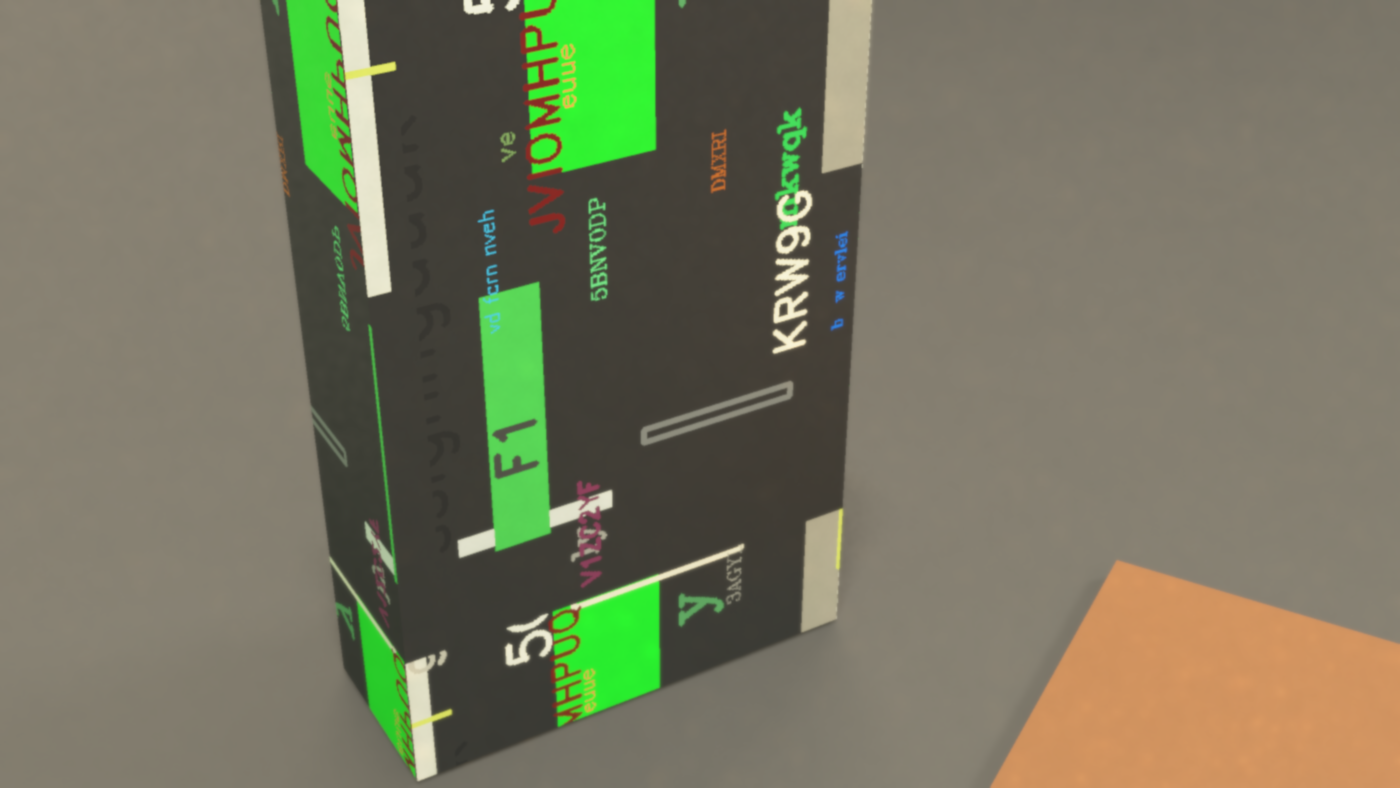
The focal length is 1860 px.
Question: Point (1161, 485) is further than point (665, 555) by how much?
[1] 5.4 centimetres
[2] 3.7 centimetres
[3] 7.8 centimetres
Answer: 3

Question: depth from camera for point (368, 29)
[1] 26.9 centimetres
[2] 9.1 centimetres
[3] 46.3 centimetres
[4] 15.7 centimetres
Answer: 1

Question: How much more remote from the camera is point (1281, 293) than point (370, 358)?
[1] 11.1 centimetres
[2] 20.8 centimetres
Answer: 2

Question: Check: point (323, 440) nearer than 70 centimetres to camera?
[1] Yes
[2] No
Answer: 1

